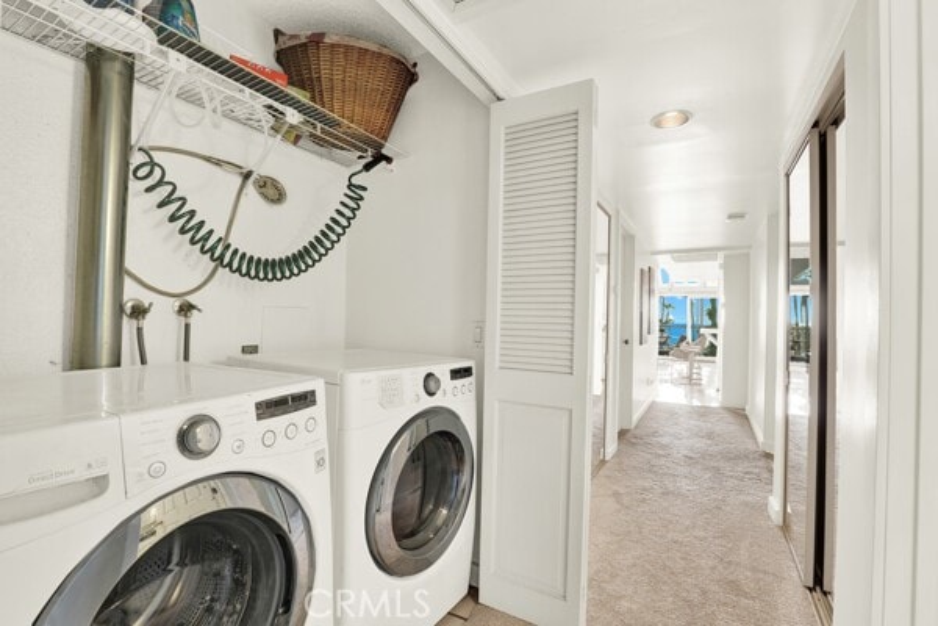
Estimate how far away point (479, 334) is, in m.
1.783
